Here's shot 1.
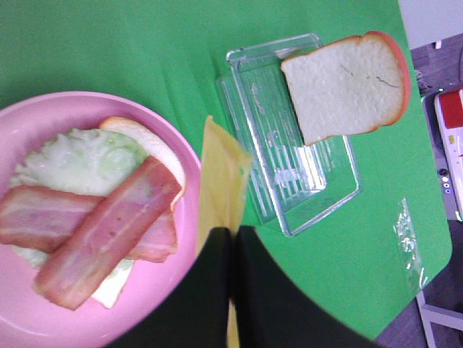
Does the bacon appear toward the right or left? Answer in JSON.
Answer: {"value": "left"}
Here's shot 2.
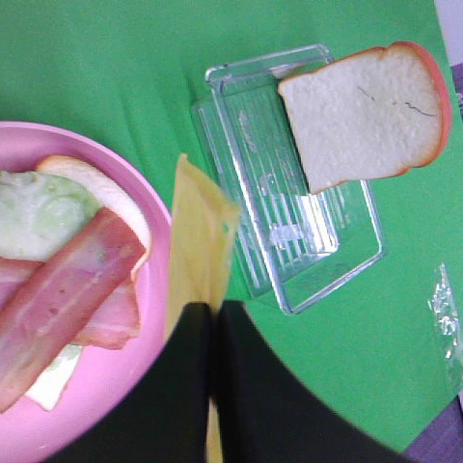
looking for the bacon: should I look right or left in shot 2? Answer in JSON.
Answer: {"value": "left"}
